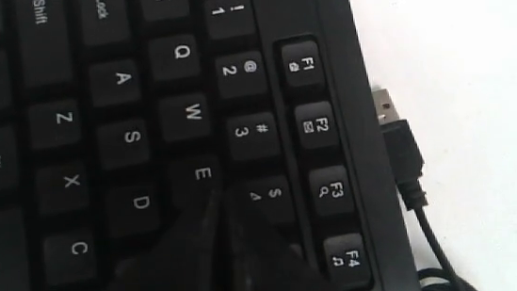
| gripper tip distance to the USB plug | 8 centimetres |
